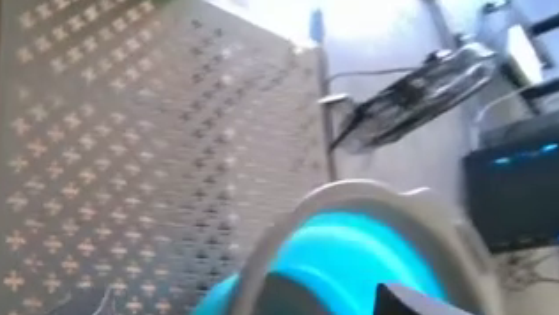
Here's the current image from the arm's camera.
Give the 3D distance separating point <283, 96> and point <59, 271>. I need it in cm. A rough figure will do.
19 cm.

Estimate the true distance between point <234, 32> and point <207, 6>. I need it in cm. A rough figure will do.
2 cm.

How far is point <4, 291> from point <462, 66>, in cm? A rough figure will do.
183 cm.

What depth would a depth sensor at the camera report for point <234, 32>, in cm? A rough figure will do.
34 cm.

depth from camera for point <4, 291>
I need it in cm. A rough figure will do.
20 cm.

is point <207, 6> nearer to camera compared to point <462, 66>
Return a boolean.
True

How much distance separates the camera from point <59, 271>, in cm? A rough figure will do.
22 cm.

